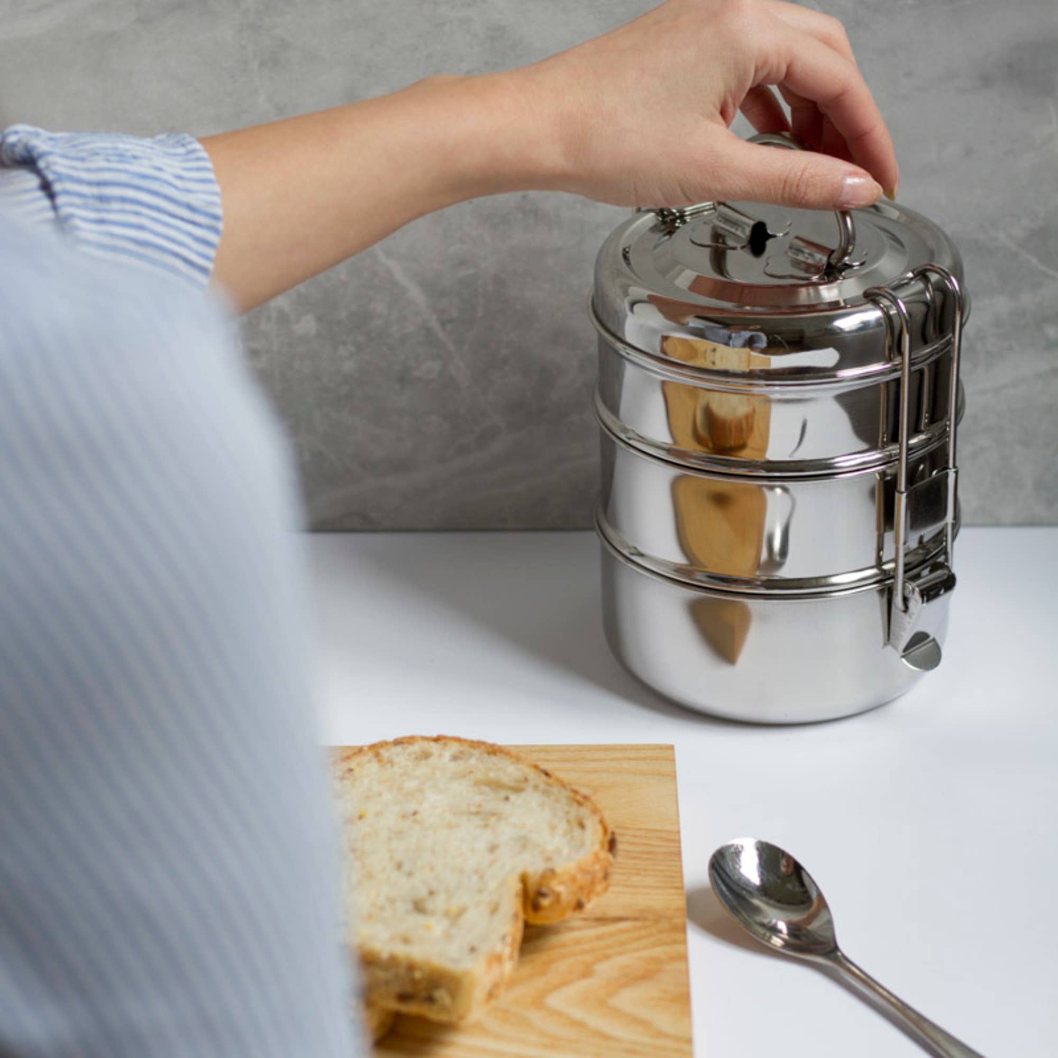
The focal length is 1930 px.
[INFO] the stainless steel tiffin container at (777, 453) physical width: 12.4 centimeters.
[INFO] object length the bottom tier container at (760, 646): 12.2 centimeters.
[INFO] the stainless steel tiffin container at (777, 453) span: 20.9 centimeters.
